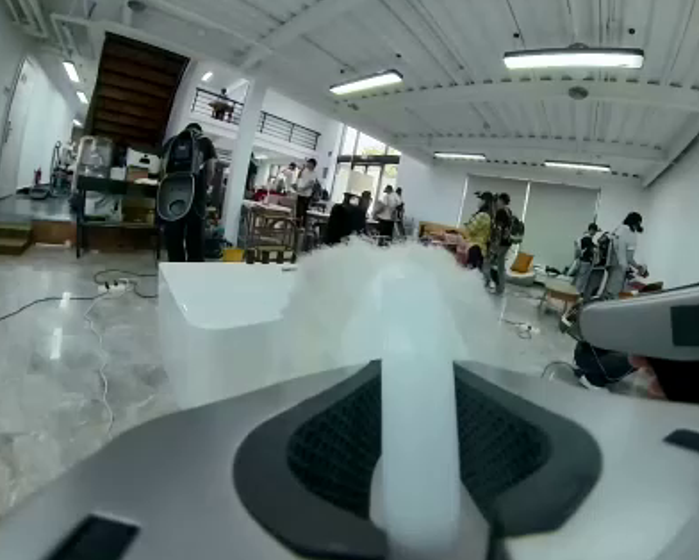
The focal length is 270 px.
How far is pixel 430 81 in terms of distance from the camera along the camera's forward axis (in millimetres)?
2693

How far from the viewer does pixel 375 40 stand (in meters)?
2.136

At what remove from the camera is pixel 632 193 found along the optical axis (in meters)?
3.210

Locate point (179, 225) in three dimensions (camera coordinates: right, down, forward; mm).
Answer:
(-1621, -456, 2384)

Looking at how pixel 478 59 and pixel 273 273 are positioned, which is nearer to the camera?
pixel 273 273

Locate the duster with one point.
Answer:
(384, 300)

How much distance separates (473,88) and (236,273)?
126.77 inches

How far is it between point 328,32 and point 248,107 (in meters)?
1.699

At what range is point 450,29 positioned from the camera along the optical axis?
1.665 m

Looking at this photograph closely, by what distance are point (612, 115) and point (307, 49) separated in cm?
397.6

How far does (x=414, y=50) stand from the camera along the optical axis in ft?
7.058

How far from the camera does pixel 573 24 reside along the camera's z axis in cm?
100.5

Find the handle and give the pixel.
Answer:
(418,403)

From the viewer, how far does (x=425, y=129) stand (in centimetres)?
450.4

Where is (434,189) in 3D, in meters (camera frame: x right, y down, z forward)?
(1.743, -1.874, 5.180)

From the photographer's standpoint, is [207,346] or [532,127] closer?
[207,346]

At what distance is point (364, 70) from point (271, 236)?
8.124 feet

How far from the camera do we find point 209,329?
2.613 ft

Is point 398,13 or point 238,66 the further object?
point 238,66
